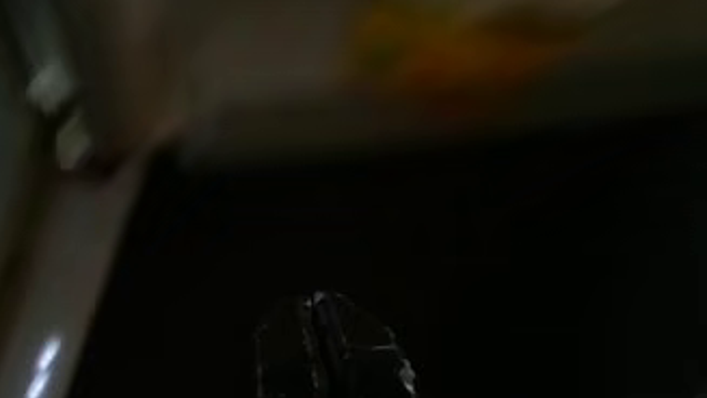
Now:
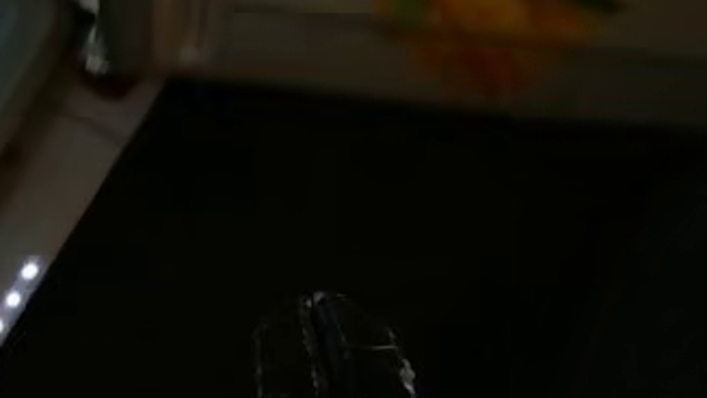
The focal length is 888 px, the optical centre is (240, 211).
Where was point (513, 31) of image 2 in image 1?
[484, 66]
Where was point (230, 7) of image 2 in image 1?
[207, 96]
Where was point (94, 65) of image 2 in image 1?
[69, 163]
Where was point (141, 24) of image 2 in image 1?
[116, 114]
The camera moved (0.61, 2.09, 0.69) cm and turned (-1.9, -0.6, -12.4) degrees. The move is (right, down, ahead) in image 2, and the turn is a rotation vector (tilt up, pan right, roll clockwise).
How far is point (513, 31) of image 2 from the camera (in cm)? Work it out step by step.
Same point in image 1: (484, 66)
Lens distortion: small
Corrected for the turn = (484, 66) rotated by (1.9, 0.6, 12.4) degrees = (524, 93)
Shift in y = 93 − 31 = 62 px
Pixels from centre = 93 − 211 = -118 px
Depth = (focal length × move down − pixels from centre × move ahead) ÷ shift = (888 × 2.09 − (-118) × 0.69) ÷ 62 = (1855.92 − (-81.42)) ÷ 62 = 1937.34 ÷ 62 = 31.2 cm
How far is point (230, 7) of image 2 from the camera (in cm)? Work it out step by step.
Same point in image 1: (207, 96)
Lens distortion: small
Corrected for the turn = (207, 96) rotated by (1.9, 0.6, 12.4) degrees = (245, 63)
Shift in y = 63 − 7 = 56 px
Pixels from centre = 63 − 211 = -148 px
Depth = (focal length × move down − pixels from centre × move ahead) ÷ shift = (888 × 2.09 − (-148) × 0.69) ÷ 56 = (1855.92 − (-102.12)) ÷ 56 = 1958.04 ÷ 56 = 35.0 cm
